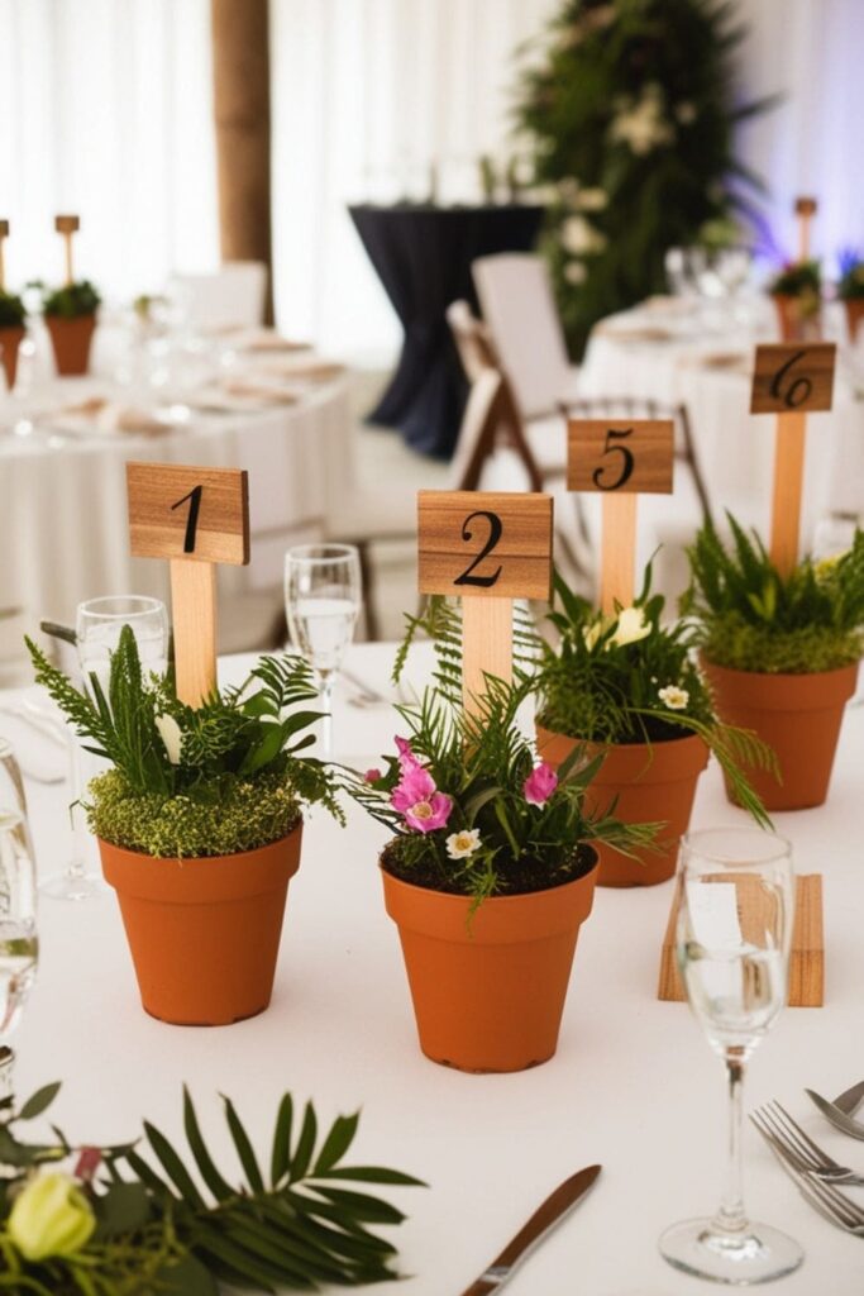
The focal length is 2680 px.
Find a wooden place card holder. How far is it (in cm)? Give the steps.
Location: (191, 551)
Edges: (185, 468), (199, 704)
Size in pixels = sqrt((199 - 185)**2 + (704 - 468)**2) = 236 px
Real size ~ 12.9 cm
Distance from the camera = focal length * real size / size in pixels = 2680 * 12.9 / 236 = 146.5 cm
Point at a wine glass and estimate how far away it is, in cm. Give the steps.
Location: (734, 1019)
Edges: (734, 1283), (738, 828)
Size in pixels = sqrt((738 - 734)**2 + (1283 - 828)**2) = 455 px
Real size ~ 20.2 cm
Distance from the camera = focal length * real size / size in pixels = 2680 * 20.2 / 455 = 119.0 cm
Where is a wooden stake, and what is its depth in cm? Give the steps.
Location: (788, 490)
Edges: (783, 575), (792, 414)
Size in pixels = sqrt((792 - 783)**2 + (575 - 414)**2) = 161 px
Real size ~ 10.7 cm
Distance from the camera = focal length * real size / size in pixels = 2680 * 10.7 / 161 = 178.1 cm
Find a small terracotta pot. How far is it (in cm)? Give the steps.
Location: (490, 970)
Edges: (469, 1071), (502, 897)
Size in pixels = sqrt((502 - 469)**2 + (1071 - 897)**2) = 177 px
Real size ~ 8.9 cm
Distance from the camera = focal length * real size / size in pixels = 2680 * 8.9 / 177 = 134.8 cm
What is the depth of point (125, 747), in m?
1.396
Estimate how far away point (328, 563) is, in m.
1.768
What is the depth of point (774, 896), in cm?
118.7
